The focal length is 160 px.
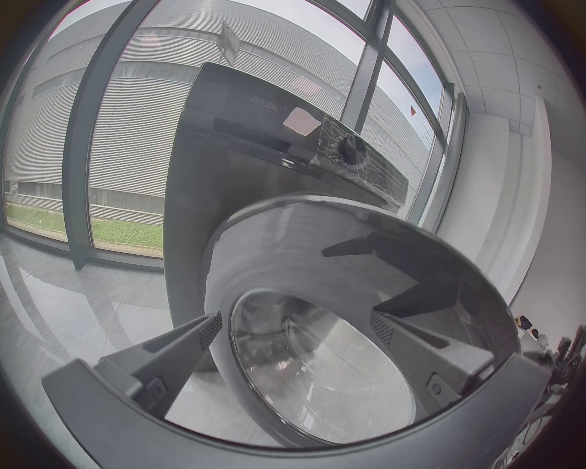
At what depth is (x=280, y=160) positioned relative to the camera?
0.238m

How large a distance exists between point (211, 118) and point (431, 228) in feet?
8.058

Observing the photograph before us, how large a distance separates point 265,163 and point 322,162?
3.93 inches

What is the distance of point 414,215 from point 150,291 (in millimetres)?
2577

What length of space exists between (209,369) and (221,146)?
2.159 ft

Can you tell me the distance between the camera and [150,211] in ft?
2.233

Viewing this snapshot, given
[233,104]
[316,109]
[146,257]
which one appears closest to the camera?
[233,104]

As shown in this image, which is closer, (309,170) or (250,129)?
(250,129)

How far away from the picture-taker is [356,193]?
0.328m

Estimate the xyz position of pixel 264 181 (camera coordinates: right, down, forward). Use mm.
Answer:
(-44, -85, 244)

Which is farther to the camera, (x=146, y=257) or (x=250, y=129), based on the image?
(x=146, y=257)

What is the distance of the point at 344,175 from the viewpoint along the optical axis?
0.960ft

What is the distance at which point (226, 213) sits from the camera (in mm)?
242

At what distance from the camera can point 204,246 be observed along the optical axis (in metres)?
0.250

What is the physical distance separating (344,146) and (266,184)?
6.49 inches

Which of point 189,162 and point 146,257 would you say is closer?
point 189,162

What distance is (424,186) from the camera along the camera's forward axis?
1583 millimetres

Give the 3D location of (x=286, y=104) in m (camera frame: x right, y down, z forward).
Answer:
(-0.009, -0.200, 0.203)

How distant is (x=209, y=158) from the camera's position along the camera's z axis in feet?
0.643

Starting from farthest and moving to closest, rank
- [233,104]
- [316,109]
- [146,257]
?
1. [146,257]
2. [316,109]
3. [233,104]

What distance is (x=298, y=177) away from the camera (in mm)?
263

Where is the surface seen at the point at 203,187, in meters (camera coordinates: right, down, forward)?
(-0.131, -0.069, 0.210)

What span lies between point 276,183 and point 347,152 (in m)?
0.154
